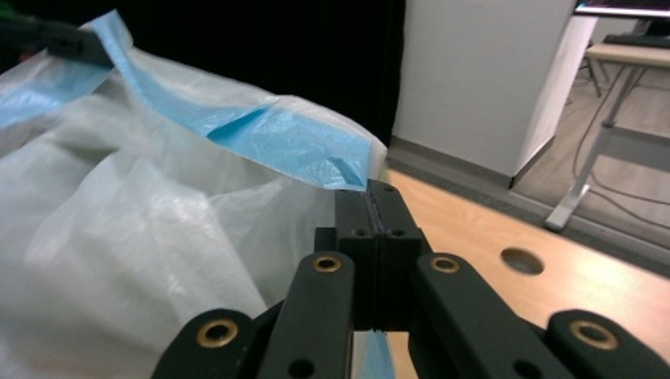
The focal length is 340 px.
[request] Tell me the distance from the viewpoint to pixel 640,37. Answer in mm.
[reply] That's 1274 mm.
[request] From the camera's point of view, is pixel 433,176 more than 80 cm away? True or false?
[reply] True
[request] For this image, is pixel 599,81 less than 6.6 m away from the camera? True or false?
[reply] True
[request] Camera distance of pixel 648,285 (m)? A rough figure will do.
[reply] Roughly 0.39 m from the viewpoint.
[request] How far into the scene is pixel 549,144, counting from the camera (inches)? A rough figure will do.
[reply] 86 in from the camera.
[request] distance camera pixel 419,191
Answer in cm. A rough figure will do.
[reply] Close to 55 cm.
